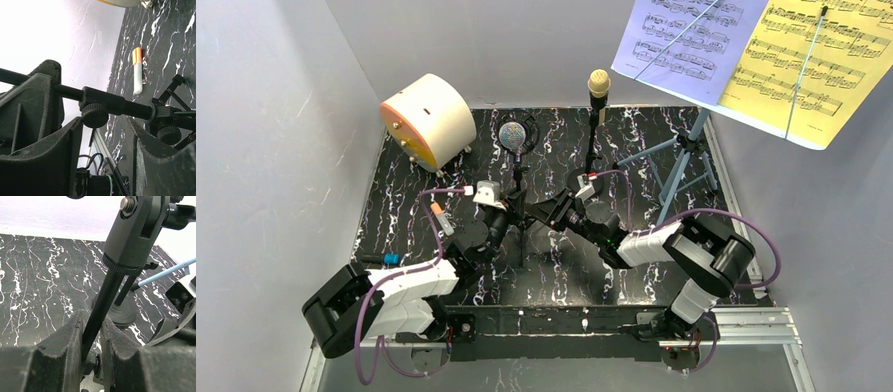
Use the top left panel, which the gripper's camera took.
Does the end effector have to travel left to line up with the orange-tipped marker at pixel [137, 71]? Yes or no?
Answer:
no
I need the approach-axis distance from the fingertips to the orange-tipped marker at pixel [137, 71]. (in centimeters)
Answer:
around 23.5cm
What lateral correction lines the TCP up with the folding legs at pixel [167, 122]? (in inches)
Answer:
right 2.3in
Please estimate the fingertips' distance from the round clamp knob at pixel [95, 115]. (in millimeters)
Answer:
around 16mm
